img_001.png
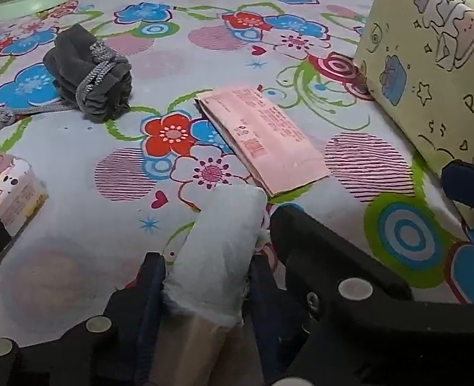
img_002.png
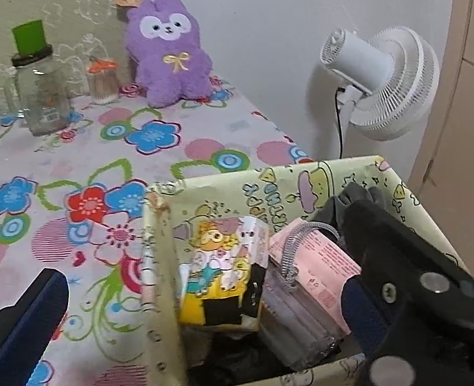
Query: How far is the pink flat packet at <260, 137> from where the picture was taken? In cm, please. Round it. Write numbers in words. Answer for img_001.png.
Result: seventeen centimetres
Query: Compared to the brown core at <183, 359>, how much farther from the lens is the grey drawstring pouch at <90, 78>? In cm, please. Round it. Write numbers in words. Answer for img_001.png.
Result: eight centimetres
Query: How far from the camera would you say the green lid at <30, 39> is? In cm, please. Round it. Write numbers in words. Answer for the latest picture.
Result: thirty-nine centimetres
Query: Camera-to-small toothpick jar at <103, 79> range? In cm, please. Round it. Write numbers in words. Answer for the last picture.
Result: fifty-two centimetres
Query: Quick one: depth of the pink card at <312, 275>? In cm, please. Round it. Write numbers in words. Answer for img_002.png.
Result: twenty-two centimetres
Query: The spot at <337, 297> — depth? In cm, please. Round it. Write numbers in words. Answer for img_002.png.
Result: twenty centimetres
